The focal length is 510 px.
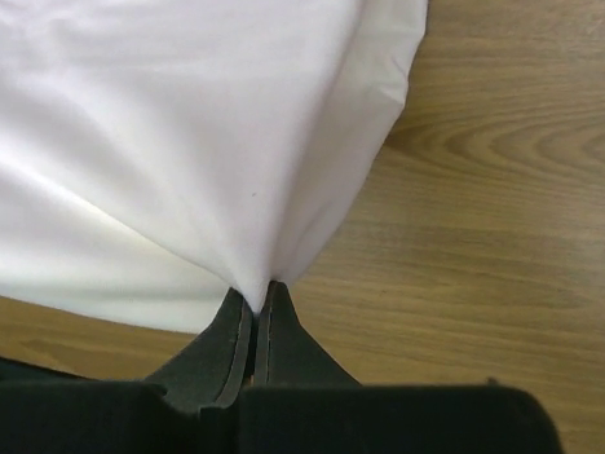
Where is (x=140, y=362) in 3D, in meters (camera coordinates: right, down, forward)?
(-0.116, 0.097, 0.357)

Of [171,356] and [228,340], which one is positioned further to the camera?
[171,356]

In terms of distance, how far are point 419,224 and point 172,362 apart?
20.1cm

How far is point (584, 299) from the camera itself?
0.832 ft

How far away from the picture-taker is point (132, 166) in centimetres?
16.7

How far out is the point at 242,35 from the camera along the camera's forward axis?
225mm

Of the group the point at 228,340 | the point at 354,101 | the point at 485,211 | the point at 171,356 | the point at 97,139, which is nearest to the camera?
the point at 228,340

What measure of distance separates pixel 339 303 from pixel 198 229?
0.521ft

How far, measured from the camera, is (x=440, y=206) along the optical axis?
0.26 metres

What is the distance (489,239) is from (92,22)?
0.23m

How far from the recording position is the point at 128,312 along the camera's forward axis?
164 mm

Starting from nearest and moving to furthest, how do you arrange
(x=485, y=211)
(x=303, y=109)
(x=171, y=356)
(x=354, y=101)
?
1. (x=303, y=109)
2. (x=354, y=101)
3. (x=485, y=211)
4. (x=171, y=356)

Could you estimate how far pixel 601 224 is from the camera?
24.3 cm

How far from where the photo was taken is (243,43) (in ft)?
0.73

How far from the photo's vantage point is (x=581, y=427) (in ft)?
0.89

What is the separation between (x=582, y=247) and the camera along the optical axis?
0.25m

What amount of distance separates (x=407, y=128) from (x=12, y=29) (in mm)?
216

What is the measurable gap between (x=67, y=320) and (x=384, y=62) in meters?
0.29

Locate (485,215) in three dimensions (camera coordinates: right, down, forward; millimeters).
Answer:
(92, -6, 259)

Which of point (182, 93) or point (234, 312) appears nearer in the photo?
point (234, 312)

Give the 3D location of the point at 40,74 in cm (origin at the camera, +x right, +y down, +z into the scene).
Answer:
(-11.6, -6.7, 21.9)

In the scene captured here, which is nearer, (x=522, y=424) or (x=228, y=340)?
(x=522, y=424)

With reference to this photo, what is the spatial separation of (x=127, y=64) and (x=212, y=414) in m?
0.21
